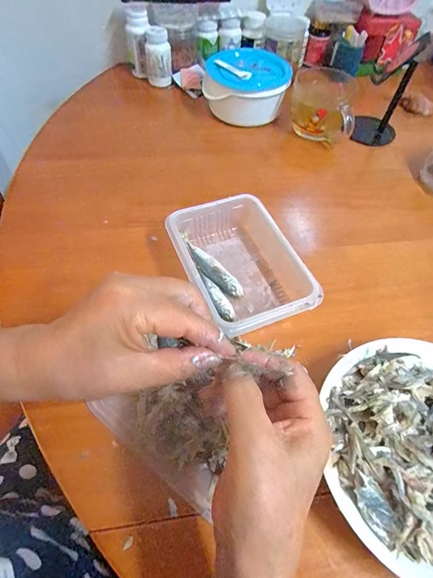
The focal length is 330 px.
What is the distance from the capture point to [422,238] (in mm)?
478

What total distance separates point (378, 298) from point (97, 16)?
830 mm

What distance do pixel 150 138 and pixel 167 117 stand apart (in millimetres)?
82

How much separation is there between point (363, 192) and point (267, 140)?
0.645 ft

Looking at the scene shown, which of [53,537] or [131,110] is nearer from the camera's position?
[53,537]

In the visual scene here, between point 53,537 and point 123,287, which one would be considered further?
point 53,537

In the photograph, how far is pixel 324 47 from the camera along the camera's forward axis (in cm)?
78.5

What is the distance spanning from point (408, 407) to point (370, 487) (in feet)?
0.26

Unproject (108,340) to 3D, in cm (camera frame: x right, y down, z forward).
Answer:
(-6.3, 3.0, 19.3)

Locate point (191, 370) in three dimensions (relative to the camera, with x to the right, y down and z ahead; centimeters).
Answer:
(-1.7, 5.3, 21.3)

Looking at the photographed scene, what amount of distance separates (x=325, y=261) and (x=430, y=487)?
26.9 cm

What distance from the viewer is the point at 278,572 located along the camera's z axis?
0.17 meters

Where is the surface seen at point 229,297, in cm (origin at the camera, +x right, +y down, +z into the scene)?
(1.6, 1.1, 39.7)

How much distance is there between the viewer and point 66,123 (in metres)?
0.61

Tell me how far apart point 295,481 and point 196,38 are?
854 mm

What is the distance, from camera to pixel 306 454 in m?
0.19

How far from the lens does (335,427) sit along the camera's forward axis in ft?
0.98

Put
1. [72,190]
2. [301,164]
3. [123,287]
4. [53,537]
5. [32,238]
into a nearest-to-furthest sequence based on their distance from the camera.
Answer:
[123,287] → [53,537] → [32,238] → [72,190] → [301,164]

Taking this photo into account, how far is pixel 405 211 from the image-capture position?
20.03 inches

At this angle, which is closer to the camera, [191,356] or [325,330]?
[191,356]

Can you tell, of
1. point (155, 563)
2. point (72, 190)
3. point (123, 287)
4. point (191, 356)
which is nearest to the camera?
point (123, 287)

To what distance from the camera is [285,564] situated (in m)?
0.17

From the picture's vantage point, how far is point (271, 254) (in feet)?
1.41
